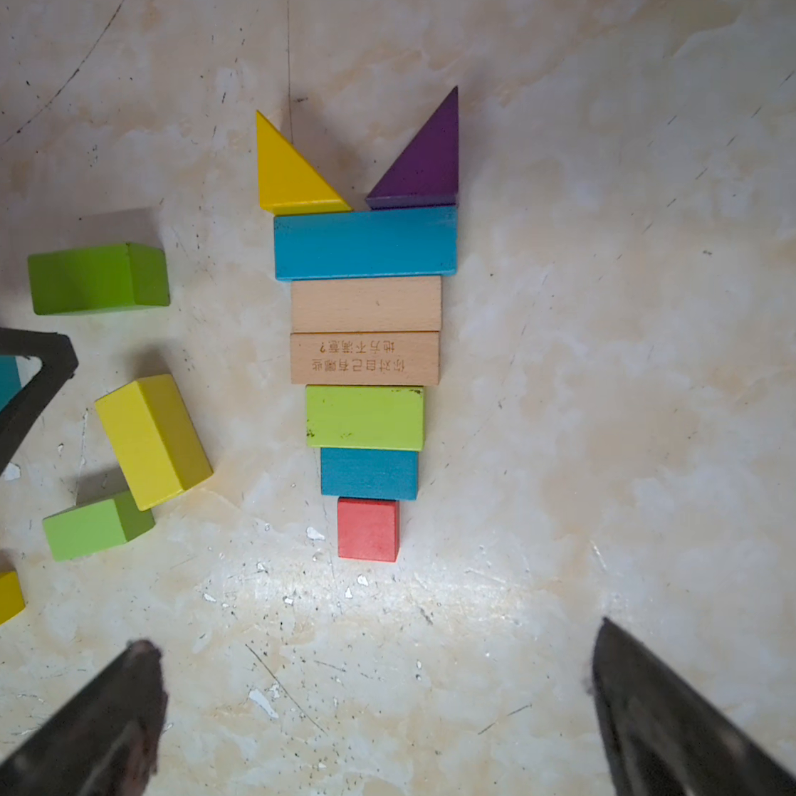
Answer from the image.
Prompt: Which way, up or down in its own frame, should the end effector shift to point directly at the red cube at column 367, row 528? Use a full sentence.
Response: To aim directly at the red cube at column 367, row 528, the end effector must shift, in its own frame, down.

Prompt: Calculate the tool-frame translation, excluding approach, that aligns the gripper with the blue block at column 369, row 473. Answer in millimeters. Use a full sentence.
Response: The alignment correction needed for the blue block at column 369, row 473 in the end effector's frame is 7 millimeters left and 55 millimeters down.

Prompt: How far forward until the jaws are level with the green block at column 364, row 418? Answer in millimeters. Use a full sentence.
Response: Along the gripper's pointing direction, the green block at column 364, row 418 lies ahead of the fingertips by 146 millimeters.

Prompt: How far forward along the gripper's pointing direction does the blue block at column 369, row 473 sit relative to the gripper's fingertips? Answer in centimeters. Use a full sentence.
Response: The along-axis distance from the fingertips to the blue block at column 369, row 473 works out to 13.7 centimeters.

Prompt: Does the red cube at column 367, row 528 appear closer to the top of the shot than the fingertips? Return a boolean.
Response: True.

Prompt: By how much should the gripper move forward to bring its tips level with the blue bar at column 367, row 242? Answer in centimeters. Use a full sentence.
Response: The remaining forward travel before the fingers are even with the blue bar at column 367, row 242 is 17.2 centimeters.

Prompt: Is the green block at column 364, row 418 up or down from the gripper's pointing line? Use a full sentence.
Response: In the gripper frame, pointing straight at the green block at column 364, row 418 requires the gripper to move down.

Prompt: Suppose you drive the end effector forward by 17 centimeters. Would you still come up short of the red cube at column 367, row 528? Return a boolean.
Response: false

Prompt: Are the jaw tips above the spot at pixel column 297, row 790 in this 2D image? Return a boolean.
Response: True.

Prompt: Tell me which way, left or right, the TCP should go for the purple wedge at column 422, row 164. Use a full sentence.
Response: To reach the purple wedge at column 422, row 164, the hand has to go right.

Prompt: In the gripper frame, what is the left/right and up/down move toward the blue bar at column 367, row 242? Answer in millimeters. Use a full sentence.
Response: To center the blue bar at column 367, row 242 on the tool axis, the gripper moves 8 millimeters left and 45 millimeters up.

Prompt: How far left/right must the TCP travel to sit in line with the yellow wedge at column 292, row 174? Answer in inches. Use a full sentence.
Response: The off-center distance of the yellow wedge at column 292, row 174 from the gripper centerline is 1.6 inches left.

